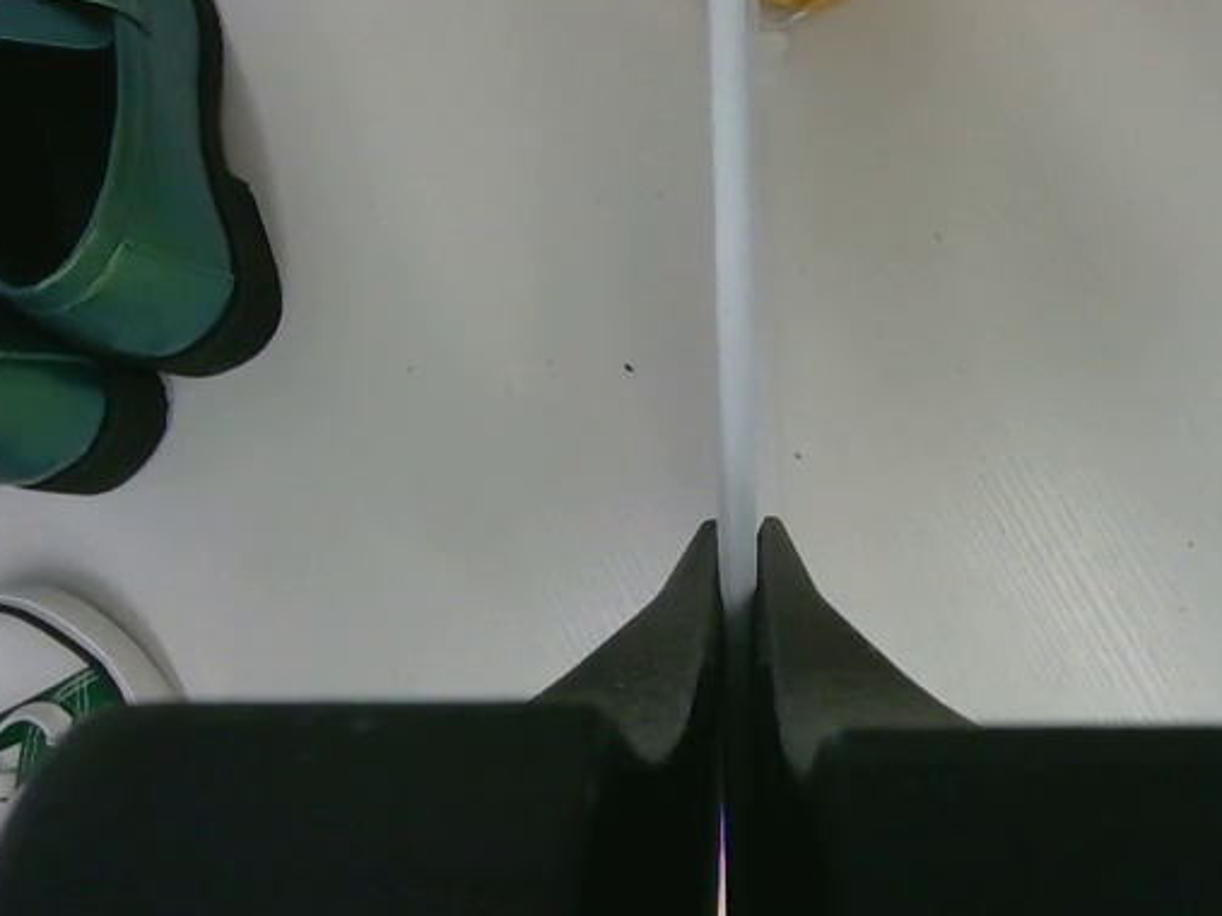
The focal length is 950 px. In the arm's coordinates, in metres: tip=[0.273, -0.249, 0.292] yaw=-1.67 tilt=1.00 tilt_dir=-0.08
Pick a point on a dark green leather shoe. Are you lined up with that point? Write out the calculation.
Dark green leather shoe: pixel (112, 225)
Spot straight below the gripper: (770, 538)
Error right in the picture ~ -0.247 m
Error up in the picture ~ 0.119 m
Picture right, in the arm's axes = (cos(yaw), sin(yaw)) = (cos(-1.67), sin(-1.67)) = (-0.099, -0.995)
Picture up, in the arm's axes = (-sin(yaw), cos(yaw)) = (0.995, -0.099)
Move = error right * picture right + error up * picture up = -0.247 * (-0.099, -0.995) + 0.119 * (0.995, -0.099) = (0.143, 0.234) m
Goal = tip + move = (0.273, -0.249) + (0.143, 0.234) = (0.416, -0.015) m
Length of the move = sqrt(0.143**2 + 0.234**2) = 0.274 m
Lined up (within 0.02 m)? 0.274 >= 0.02, so no
